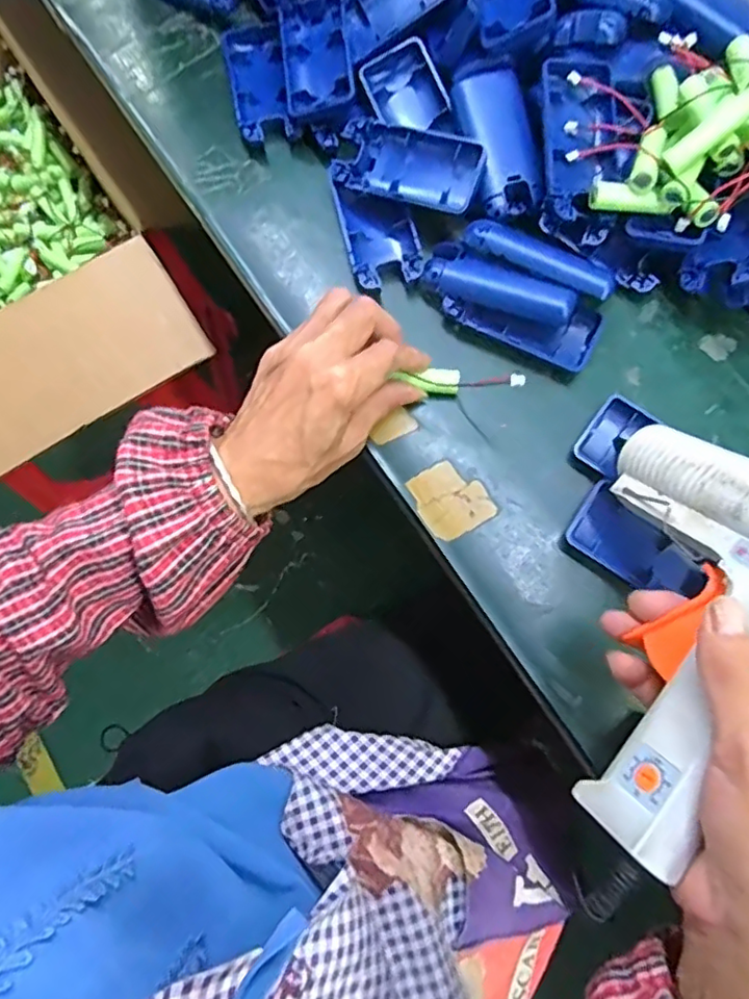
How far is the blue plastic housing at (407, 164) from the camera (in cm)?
38.2
